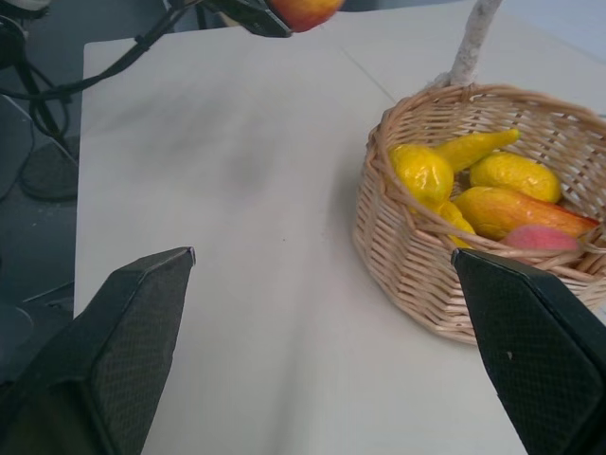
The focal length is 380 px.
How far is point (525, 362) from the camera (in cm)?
7.0
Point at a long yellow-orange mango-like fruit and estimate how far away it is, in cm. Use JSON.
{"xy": [464, 151], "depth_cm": 34.3}
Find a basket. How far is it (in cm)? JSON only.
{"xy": [404, 246], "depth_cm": 24.6}
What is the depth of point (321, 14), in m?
0.207
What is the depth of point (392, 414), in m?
0.235
